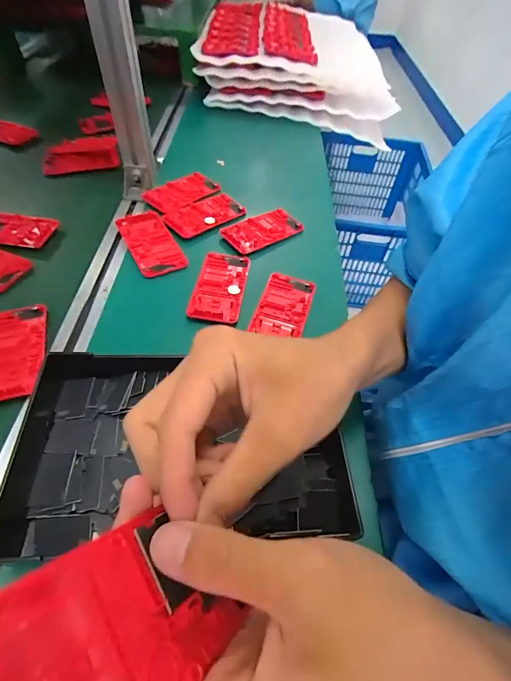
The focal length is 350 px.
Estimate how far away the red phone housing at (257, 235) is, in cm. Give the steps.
Opposite edges: (228, 244), (294, 218)
True span: about 10.5 cm
Span in the image = sqrt((294 - 228)^2 + (244 - 218)^2) = 71 px
Distance = focal length * true span / span in the image = 350 * 10.5 / 71 = 51.8 cm
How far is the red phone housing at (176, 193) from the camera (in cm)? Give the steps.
Opposite edges: (149, 205), (211, 180)
True span: about 10.7 cm
Span in the image = sqrt((211 - 149)^2 + (205 - 180)^2) = 67 px
Distance = focal length * true span / span in the image = 350 * 10.7 / 67 = 55.9 cm
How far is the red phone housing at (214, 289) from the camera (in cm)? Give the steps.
Opposite edges: (226, 254), (211, 323)
True span: about 8.9 cm
Span in the image = sqrt((226 - 211)^2 + (323 - 254)^2) = 71 px
Distance = focal length * true span / span in the image = 350 * 8.9 / 71 = 43.9 cm
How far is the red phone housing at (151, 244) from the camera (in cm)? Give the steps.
Opposite edges: (133, 214), (167, 273)
True span: about 9.5 cm
Span in the image = sqrt((167 - 133)^2 + (273 - 214)^2) = 68 px
Distance = focal length * true span / span in the image = 350 * 9.5 / 68 = 48.9 cm
